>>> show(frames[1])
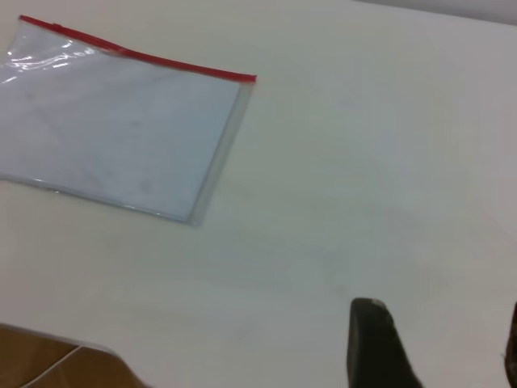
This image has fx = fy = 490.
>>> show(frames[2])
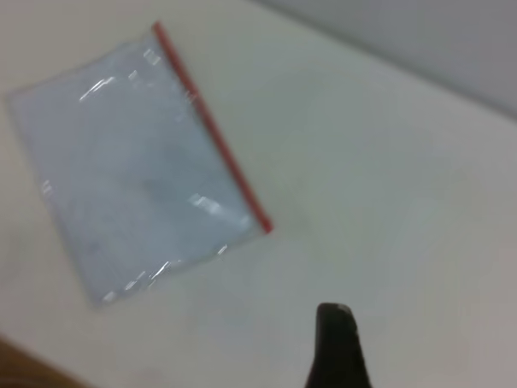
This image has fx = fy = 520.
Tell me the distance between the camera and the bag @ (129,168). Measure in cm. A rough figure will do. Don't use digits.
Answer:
Sixty-seven centimetres
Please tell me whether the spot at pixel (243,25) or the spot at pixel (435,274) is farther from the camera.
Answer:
The spot at pixel (243,25)
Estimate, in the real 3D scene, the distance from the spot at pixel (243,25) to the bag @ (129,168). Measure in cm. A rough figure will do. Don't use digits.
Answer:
Twenty-seven centimetres
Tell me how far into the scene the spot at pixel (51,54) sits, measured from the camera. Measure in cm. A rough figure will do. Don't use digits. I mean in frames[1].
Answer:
Sixty-seven centimetres
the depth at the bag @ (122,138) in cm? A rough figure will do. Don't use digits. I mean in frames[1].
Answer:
Fifty-nine centimetres
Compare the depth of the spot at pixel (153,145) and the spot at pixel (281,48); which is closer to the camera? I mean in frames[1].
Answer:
The spot at pixel (153,145)
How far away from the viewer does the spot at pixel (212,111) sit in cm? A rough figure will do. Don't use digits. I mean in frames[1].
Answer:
Sixty-two centimetres
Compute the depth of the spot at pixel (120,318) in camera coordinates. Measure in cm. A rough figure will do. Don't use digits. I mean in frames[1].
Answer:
Forty-eight centimetres
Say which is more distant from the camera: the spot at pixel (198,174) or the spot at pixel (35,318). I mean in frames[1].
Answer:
The spot at pixel (198,174)
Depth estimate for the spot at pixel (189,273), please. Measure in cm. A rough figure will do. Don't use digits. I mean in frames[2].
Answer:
Sixty-three centimetres
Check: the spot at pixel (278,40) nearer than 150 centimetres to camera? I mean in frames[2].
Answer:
Yes
